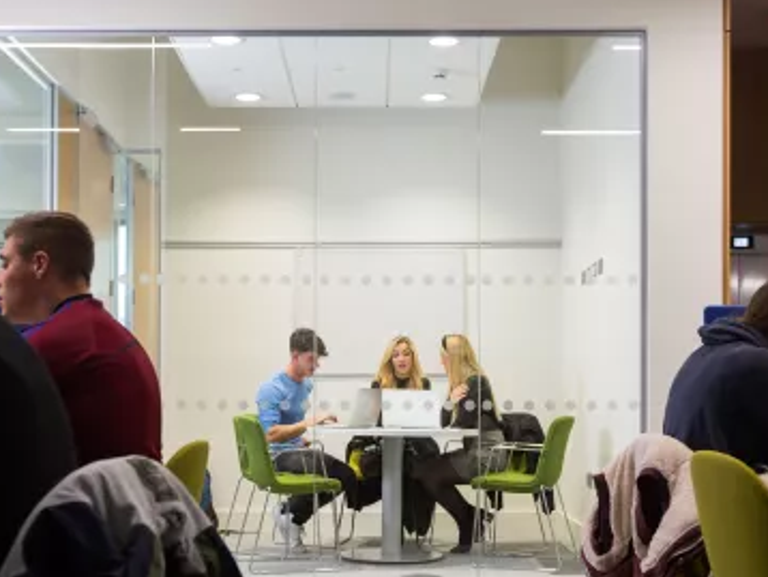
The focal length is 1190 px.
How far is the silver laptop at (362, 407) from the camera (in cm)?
657.8
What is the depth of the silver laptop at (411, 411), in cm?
659.4
